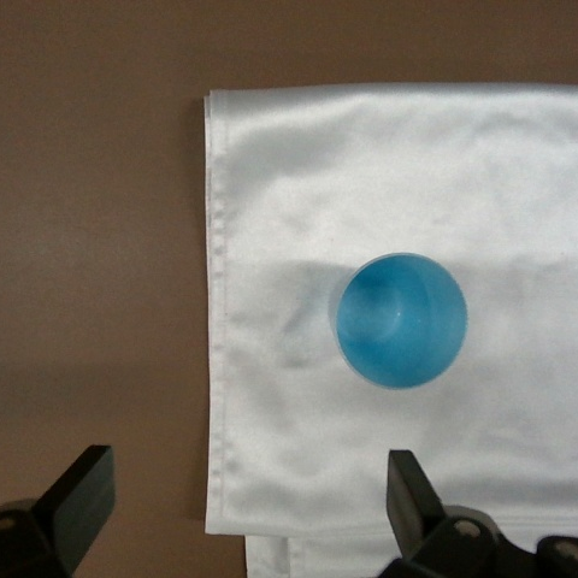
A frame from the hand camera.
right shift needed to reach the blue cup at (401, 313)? yep
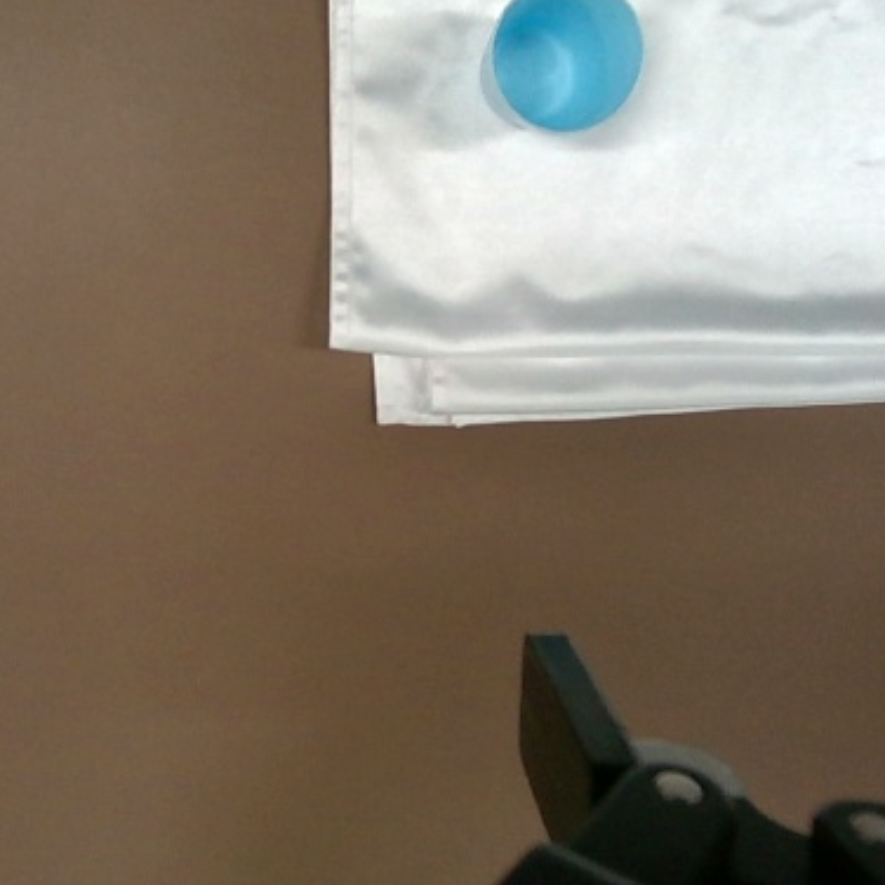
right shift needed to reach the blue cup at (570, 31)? yep
